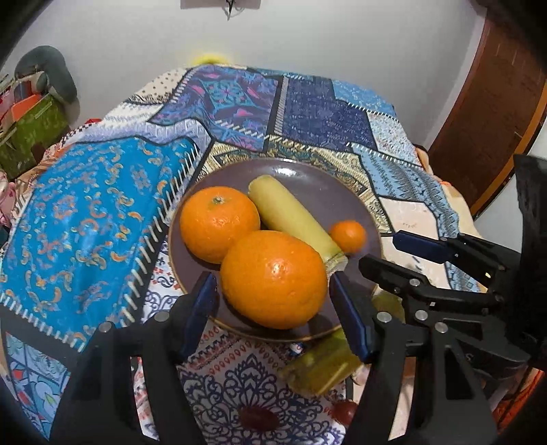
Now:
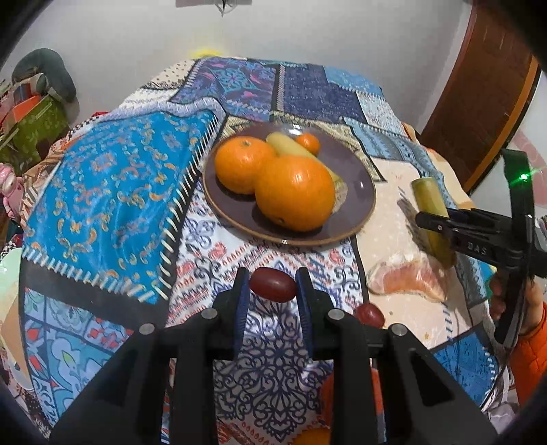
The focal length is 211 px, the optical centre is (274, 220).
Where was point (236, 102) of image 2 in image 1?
[227, 123]
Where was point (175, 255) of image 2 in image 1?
hidden
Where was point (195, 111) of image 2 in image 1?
[172, 138]
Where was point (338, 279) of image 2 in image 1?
hidden
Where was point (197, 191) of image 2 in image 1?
[162, 254]
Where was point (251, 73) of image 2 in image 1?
[249, 86]
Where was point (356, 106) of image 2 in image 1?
[365, 128]
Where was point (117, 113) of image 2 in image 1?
[94, 133]
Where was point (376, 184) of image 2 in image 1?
[384, 240]
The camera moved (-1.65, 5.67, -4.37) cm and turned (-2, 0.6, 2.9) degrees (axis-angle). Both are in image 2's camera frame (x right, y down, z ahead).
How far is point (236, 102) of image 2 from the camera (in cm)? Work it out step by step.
Same point in image 1: (227, 123)
Lens distortion: too large to triangulate
Estimated depth: about 33.5 cm
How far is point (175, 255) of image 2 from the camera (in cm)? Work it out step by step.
Same point in image 1: hidden, so can't triangulate
Estimated depth: about 15.4 cm
